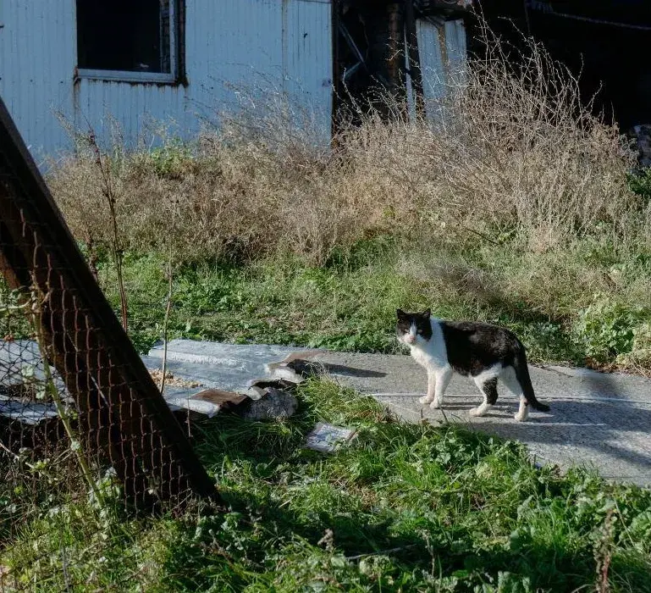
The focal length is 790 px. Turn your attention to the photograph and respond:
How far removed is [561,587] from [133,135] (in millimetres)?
10797

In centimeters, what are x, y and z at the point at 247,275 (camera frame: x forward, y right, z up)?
(858, -84, 22)

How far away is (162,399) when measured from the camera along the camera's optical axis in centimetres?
301

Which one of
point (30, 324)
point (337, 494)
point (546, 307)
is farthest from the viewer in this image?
point (546, 307)

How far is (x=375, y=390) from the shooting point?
16.6 feet

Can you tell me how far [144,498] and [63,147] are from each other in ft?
30.8

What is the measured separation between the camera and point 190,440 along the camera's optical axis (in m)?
4.35

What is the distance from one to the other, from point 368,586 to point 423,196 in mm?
7000

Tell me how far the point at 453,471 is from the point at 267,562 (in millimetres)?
1225

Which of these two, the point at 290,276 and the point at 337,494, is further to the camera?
the point at 290,276

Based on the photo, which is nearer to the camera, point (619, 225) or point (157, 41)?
point (619, 225)

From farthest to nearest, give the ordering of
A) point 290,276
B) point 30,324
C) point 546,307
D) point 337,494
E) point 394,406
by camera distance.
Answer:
1. point 290,276
2. point 546,307
3. point 394,406
4. point 337,494
5. point 30,324

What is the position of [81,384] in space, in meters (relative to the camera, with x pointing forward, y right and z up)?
(2.96, -0.91, -0.33)

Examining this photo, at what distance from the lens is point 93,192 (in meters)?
9.19

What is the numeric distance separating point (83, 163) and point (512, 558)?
26.3ft

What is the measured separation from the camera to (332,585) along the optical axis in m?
2.73

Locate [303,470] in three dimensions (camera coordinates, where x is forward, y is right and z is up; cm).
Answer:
(400, -11, -88)

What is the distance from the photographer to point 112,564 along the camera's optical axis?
117 inches

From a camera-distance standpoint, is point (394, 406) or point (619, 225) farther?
point (619, 225)

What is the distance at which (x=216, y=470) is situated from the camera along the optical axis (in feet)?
13.1

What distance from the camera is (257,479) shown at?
12.8 feet

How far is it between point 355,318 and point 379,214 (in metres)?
2.58

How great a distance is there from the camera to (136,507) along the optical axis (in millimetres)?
3197
